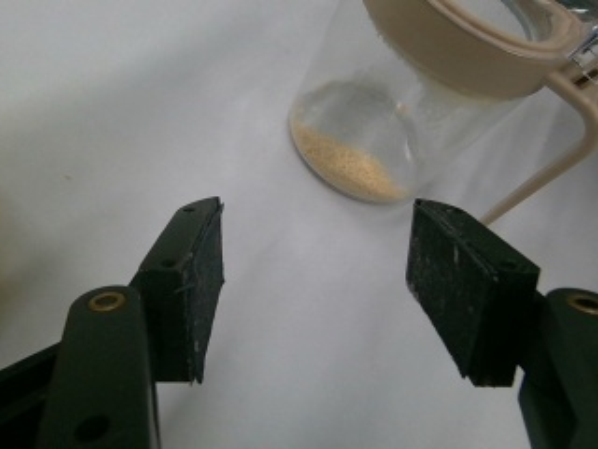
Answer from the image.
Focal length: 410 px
Input: how about the jar at 365,141, is it farther than 11 inches from the camera
Yes or no?
Output: no
Input: Is the little tan grain at 348,169 at less than 9 inches from the camera? Yes or no?
Output: yes
Input: how far the jar at 365,141 from the little tan grain at 348,169
Use inches.
Output: 0.6
Input: Work out how far the point at 400,45 is from the camera's viewpoint. Use inches.
Output: 5.3
Input: Need the closer of the point at 469,292 and the point at 372,150 to the camera.
Output: point at 469,292
Input: What depth would a depth sensor at the camera report for the point at 232,214, in inches?
Output: 6.8
